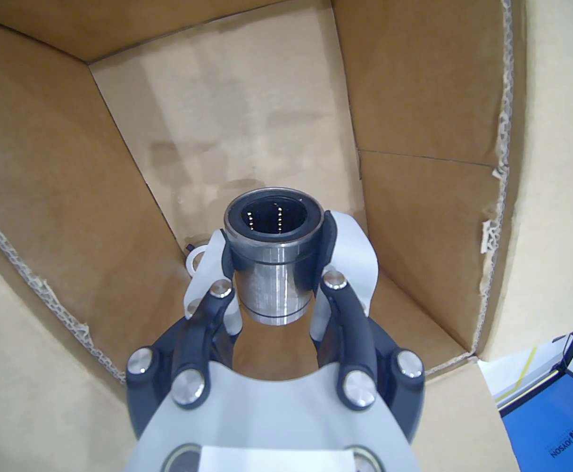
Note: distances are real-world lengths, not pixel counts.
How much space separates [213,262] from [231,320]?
0.090ft

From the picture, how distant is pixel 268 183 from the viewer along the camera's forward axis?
9.30 inches

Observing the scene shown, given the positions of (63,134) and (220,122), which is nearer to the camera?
(63,134)

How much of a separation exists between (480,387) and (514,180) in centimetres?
16.2

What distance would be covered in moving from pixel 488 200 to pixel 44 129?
0.817 ft

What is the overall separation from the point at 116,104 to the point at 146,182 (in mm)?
70

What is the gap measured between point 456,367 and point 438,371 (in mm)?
16

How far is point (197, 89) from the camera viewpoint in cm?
19.0

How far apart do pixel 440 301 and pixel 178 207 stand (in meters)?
0.261

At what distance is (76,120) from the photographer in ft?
0.455

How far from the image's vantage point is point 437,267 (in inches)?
7.15

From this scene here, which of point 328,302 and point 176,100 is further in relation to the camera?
point 176,100

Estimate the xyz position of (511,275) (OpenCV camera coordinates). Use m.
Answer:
(0.135, 0.024, 0.129)

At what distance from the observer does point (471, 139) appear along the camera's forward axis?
11.6 cm

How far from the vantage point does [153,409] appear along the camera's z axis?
5.9 centimetres

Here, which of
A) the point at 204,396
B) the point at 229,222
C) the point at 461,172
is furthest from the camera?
the point at 461,172

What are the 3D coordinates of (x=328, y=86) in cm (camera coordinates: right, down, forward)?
(3.9, -14.3, 21.0)

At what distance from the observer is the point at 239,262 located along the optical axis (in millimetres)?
109

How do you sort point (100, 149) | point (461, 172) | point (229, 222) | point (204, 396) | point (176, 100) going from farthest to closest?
point (176, 100), point (100, 149), point (461, 172), point (229, 222), point (204, 396)

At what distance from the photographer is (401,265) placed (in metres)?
0.236

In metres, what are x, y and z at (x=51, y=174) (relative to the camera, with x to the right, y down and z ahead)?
(-0.125, -0.032, 0.109)

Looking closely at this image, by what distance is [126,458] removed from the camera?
0.130 metres

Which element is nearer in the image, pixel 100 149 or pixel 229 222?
pixel 229 222
